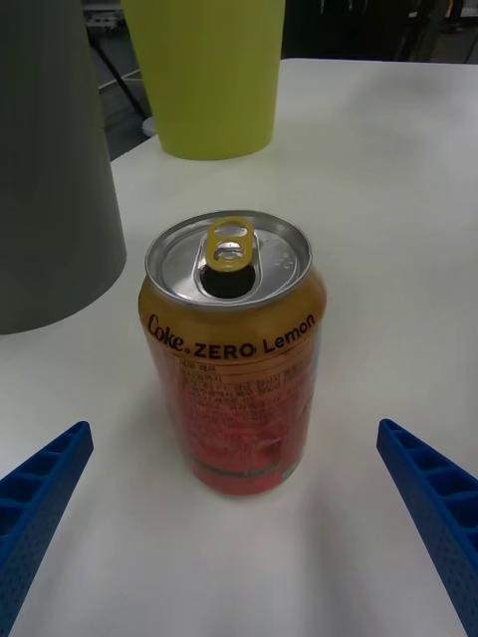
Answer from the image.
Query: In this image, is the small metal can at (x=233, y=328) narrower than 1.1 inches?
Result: No.
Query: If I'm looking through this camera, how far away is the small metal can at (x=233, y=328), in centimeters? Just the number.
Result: 11.5
